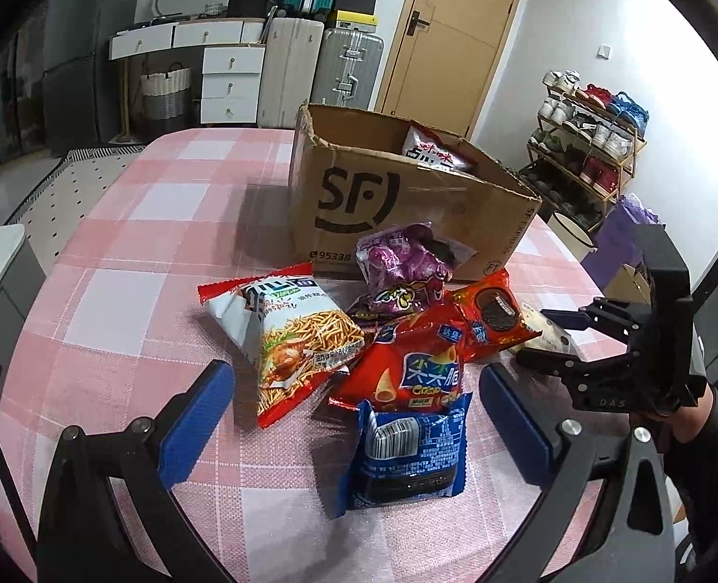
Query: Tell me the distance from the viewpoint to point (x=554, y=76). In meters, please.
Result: 1.358 meters
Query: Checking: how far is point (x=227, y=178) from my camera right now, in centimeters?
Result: 36.9 centimeters
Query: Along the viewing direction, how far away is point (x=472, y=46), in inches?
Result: 76.6 inches
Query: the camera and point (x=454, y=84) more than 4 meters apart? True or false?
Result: False
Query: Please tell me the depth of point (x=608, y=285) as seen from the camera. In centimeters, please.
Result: 123.3 centimeters
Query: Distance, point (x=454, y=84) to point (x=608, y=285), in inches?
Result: 87.8 inches
